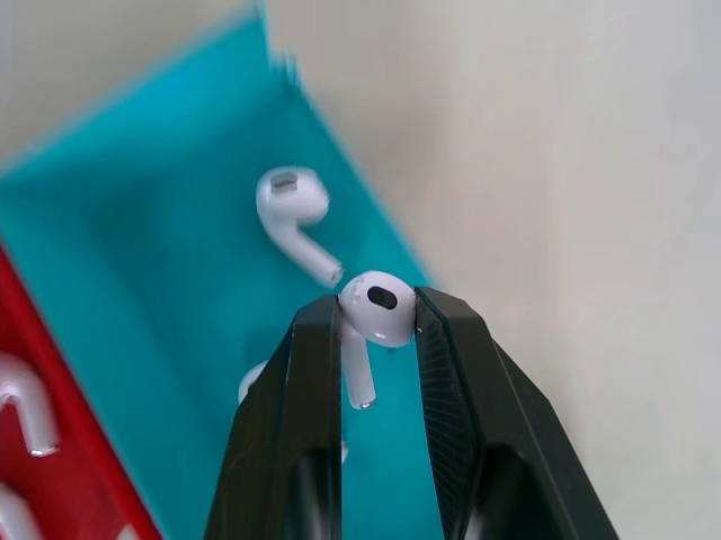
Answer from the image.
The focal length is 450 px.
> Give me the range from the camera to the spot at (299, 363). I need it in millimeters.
approx. 68 millimeters
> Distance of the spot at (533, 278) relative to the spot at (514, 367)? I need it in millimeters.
approx. 103 millimeters
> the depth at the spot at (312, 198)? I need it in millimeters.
approx. 147 millimeters
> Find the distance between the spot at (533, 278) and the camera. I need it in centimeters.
approx. 16.5 centimeters
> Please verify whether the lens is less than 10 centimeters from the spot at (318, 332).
yes
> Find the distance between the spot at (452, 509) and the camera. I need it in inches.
approx. 2.7 inches
